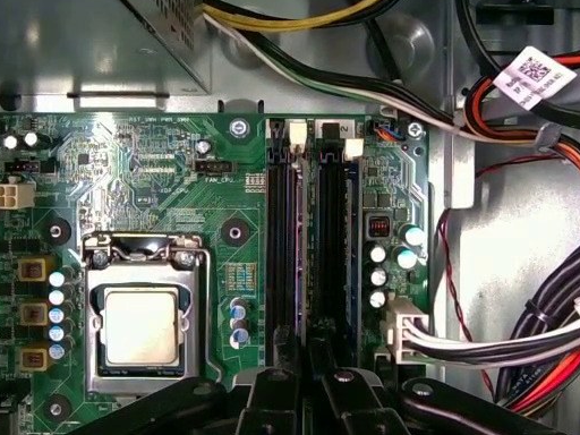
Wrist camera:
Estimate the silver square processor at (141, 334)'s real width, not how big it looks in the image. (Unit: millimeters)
about 31 millimeters
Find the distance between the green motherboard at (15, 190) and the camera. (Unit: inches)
about 7.1 inches
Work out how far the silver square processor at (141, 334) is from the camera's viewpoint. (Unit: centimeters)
about 18.2 centimeters
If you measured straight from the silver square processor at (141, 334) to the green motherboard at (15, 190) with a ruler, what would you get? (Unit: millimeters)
about 78 millimeters
